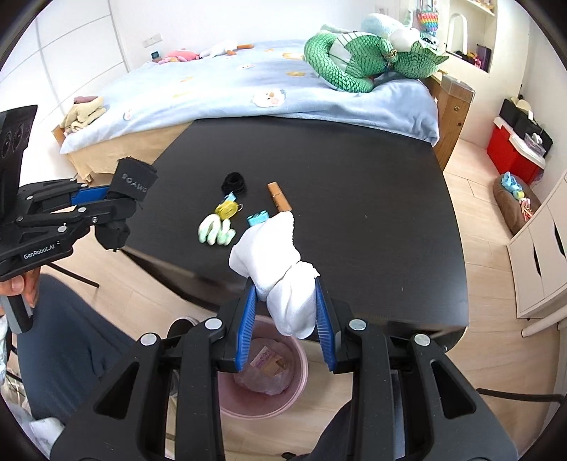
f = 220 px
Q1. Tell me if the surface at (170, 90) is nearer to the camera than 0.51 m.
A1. No

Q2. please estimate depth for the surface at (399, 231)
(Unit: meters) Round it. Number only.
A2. 0.26

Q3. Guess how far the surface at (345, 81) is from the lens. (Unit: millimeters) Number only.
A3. 410

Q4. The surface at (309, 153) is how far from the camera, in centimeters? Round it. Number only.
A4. 36

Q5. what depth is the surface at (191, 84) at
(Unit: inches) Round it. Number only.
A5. 26

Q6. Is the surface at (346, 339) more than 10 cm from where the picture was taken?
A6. No

